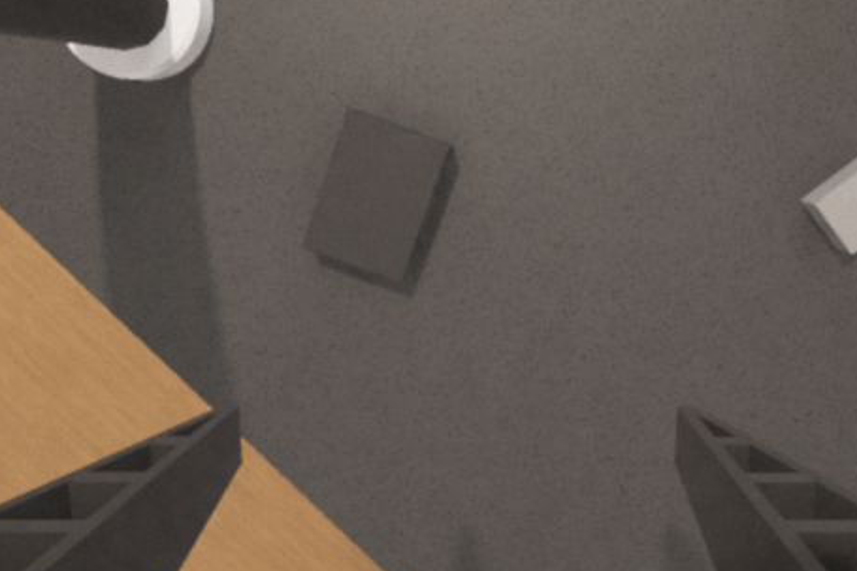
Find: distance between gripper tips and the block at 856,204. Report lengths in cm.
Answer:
33.0 cm
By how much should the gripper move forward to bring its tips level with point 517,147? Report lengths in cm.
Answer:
26.5 cm
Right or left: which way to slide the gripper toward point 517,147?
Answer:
Right
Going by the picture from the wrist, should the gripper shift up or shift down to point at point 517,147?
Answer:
Up
